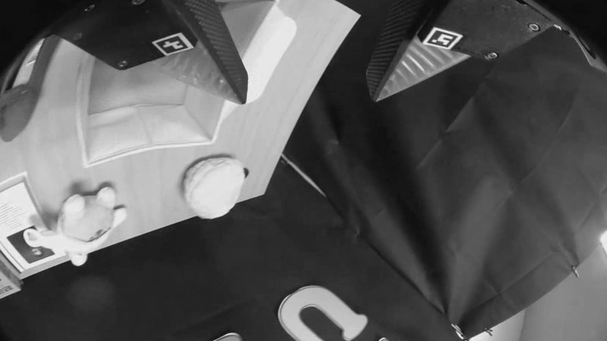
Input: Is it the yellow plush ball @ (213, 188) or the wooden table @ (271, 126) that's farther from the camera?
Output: wooden table
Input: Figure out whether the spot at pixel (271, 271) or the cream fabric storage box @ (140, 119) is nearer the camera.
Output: cream fabric storage box @ (140, 119)
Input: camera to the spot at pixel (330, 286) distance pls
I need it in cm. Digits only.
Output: 78.5
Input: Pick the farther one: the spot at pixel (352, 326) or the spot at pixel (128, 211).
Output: spot at pixel (352, 326)
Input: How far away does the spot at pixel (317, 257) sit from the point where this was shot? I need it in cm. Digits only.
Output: 87.9
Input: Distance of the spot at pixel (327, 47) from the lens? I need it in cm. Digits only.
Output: 56.7
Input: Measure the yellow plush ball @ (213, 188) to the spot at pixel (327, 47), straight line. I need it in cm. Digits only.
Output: 50.9
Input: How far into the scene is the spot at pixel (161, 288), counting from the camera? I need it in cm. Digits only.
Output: 51.5
